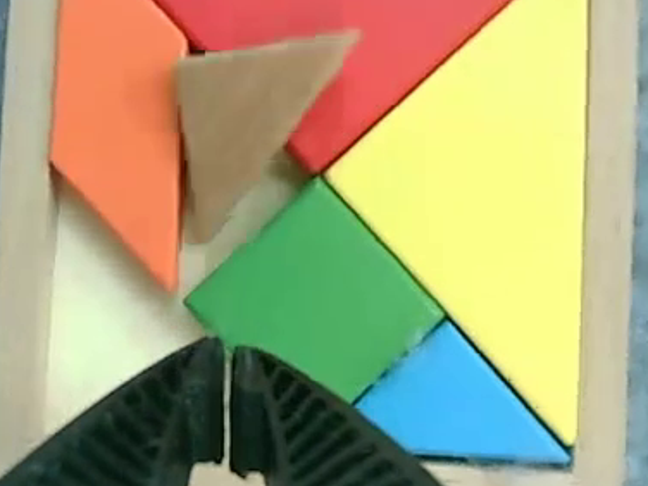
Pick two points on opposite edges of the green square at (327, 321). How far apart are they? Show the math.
True size ≈ 3.5 cm
Endpoints: (253, 240), (379, 377)
Size in pixels = √((379 - 253)² + (377 - 240)²) = 186 px
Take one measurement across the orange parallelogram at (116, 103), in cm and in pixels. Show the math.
True size ≈ 2.4 cm
Endpoints: (54, 100), (176, 107)
Size in pixels = √((176 - 54)² + (107 - 100)²) = 122 px
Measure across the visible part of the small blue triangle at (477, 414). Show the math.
True size ≈ 1.9 cm
Endpoints: (430, 457), (507, 388)
Size in pixels = √((507 - 430)² + (457 - 388)²) = 103 px
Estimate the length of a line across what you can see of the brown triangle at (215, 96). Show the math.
True size ≈ 2.5 cm
Endpoints: (176, 68), (283, 145)
Size in pixels = √((283 - 176)² + (145 - 68)²) = 132 px
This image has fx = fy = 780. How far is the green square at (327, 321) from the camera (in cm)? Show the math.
Depth = focal length × true size / size in pixels = 780 × 3.5 / 186 = 14.7 cm
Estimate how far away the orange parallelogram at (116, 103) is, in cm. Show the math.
Depth = focal length × true size / size in pixels = 780 × 2.4 / 122 = 15.3 cm
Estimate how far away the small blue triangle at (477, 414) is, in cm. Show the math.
Depth = focal length × true size / size in pixels = 780 × 1.9 / 103 = 14.4 cm
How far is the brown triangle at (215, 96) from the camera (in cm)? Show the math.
Depth = focal length × true size / size in pixels = 780 × 2.5 / 132 = 14.8 cm
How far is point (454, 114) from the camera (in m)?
0.15
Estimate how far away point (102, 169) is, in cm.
15.0
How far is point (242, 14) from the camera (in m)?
0.15
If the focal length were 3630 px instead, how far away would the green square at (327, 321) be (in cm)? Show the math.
Depth = focal length × true size / size in pixels = 3630 × 3.5 / 186 = 68.3 cm
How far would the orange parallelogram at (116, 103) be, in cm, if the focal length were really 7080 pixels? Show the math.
Depth = focal length × true size / size in pixels = 7080 × 2.4 / 122 = 139.3 cm
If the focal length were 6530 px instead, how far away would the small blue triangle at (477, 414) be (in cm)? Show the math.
Depth = focal length × true size / size in pixels = 6530 × 1.9 / 103 = 120.5 cm
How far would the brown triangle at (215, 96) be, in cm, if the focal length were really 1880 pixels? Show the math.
Depth = focal length × true size / size in pixels = 1880 × 2.5 / 132 = 35.6 cm
